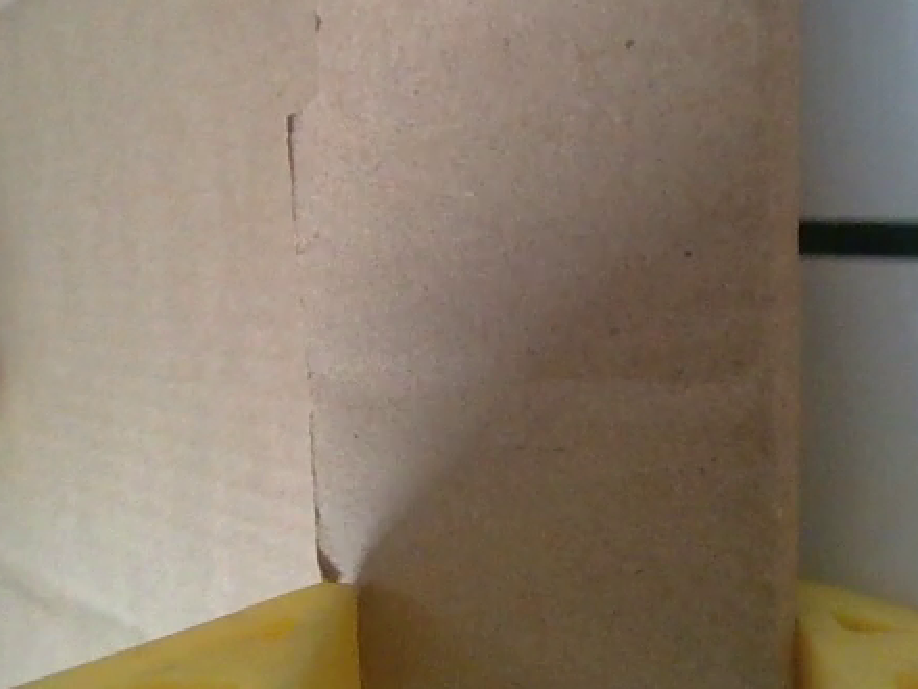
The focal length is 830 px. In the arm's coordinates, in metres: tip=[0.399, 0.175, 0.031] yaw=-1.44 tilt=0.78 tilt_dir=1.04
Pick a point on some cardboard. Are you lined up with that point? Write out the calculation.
Cardboard: pixel (547, 134)
Going straight down, the gripper lands at: (562, 626)
Error right in the image ≈ 0.008 m
Error up in the image ≈ 0.052 m
Image right, in the arm's axes = (cos(yaw), sin(yaw)) = (cos(-1.44), sin(-1.44)) = (0.130, -0.991)
Image up, in the arm's axes = (-sin(yaw), cos(yaw)) = (0.991, 0.130)
Move = error right × image right + error up × image up = 0.008 × (0.130, -0.991) + 0.052 × (0.991, 0.130) = (0.053, -0.001) m
Goal = tip + move = (0.399, 0.175) + (0.053, -0.001) = (0.452, 0.174) m
Length of the move = √(0.053² + (-0.001)²) = 0.053 m
Lined up (within 0.02 m)? 0.053 ≥ 0.02, so no
